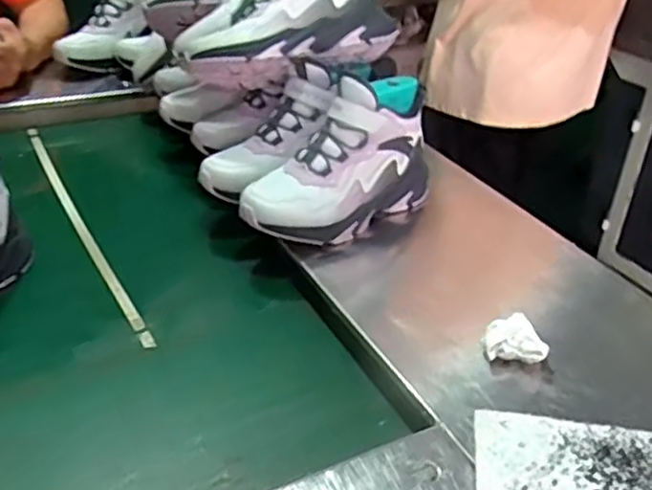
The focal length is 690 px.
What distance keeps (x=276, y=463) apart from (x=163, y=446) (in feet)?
0.294

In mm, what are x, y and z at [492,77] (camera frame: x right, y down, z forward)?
(272, -272, 1117)

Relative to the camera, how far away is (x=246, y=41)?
2.500 ft

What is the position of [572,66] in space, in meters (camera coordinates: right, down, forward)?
(0.407, -0.295, 1.133)

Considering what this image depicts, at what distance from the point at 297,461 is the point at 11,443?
22.4 centimetres

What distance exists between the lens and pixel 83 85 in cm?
110.1

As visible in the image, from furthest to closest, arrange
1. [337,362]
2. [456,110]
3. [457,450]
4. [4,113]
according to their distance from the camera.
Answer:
[456,110] → [4,113] → [337,362] → [457,450]

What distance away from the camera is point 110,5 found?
1.126m

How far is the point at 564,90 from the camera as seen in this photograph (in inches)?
45.40

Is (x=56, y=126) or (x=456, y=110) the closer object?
(x=56, y=126)

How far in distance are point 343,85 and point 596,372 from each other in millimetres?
375

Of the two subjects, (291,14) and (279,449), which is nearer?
(279,449)

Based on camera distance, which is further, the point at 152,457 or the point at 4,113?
the point at 4,113

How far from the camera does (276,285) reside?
0.727m

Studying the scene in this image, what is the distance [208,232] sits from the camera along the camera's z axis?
2.683 feet

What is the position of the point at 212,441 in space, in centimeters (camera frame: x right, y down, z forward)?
(-8.9, 15.4, 53.7)

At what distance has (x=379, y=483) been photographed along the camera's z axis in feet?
1.567

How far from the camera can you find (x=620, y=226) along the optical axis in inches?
74.67

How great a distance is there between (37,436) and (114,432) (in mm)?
59

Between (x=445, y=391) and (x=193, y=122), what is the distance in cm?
51.2

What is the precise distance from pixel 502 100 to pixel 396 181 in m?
0.453

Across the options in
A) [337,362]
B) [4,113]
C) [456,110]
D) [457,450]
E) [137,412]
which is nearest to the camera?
[457,450]

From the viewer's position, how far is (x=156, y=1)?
89.2 cm
